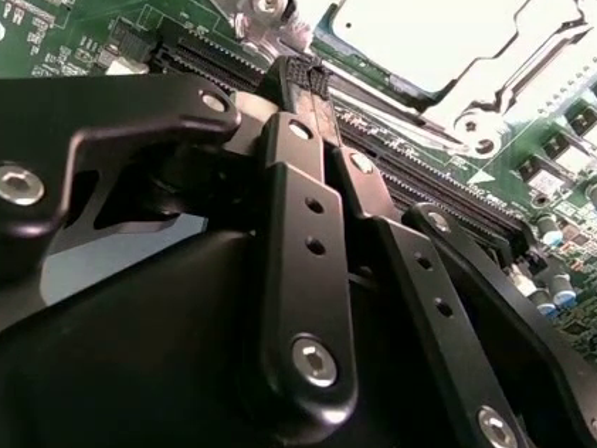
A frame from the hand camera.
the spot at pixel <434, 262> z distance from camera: 10.7cm.
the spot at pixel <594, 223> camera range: 20.1cm.
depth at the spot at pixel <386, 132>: 17.7cm.
